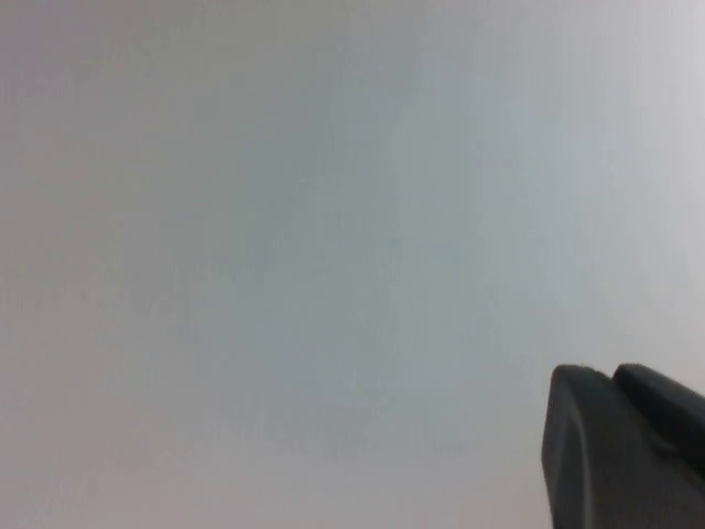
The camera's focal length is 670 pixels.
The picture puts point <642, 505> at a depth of 7 centimetres.
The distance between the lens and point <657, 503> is 7 centimetres.
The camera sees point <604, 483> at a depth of 8 centimetres.
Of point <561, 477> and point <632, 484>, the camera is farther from point <561, 477>.
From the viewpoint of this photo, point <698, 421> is 9 centimetres away.
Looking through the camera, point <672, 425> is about 9 centimetres away.
